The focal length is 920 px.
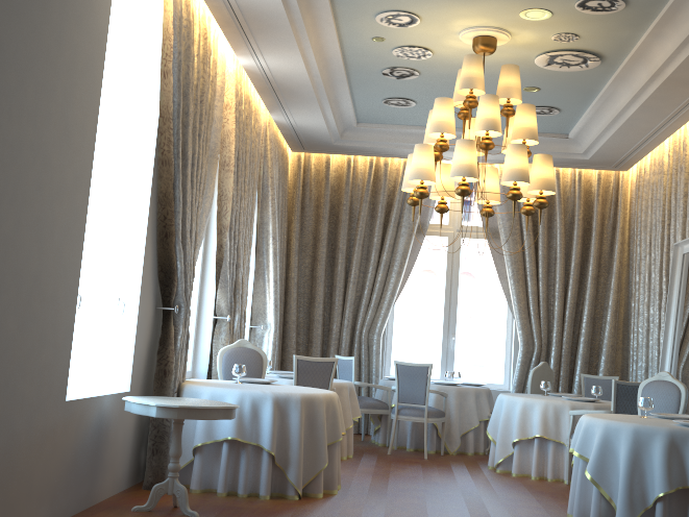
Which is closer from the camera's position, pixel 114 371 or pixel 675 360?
pixel 114 371

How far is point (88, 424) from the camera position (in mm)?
6348

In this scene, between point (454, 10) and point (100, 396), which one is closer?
point (100, 396)

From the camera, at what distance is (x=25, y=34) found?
15.9 feet

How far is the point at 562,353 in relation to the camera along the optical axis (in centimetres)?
1326

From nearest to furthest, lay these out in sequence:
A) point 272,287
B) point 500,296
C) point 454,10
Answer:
point 454,10 → point 272,287 → point 500,296

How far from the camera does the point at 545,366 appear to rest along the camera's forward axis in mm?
11786

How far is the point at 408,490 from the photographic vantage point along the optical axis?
8.43m

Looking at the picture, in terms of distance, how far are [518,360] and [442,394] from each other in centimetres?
235

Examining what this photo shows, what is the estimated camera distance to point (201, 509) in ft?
22.2

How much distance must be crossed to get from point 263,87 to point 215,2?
2582 mm

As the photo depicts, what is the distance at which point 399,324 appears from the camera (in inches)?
802

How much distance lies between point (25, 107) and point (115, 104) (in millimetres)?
2599

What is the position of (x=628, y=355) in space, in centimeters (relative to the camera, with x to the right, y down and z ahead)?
(406, 139, 1335)

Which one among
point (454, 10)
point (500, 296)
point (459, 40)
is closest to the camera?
point (454, 10)

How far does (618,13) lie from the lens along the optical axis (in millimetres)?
8067

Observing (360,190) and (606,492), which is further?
(360,190)

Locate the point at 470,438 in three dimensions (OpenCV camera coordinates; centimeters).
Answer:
(159, 226, 1179)

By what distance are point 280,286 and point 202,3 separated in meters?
5.57

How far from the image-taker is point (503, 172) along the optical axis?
817 centimetres

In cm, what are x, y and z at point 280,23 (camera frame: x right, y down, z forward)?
(-57, -211, 821)

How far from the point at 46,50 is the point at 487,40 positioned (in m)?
4.81

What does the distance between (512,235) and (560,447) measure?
4.25 metres
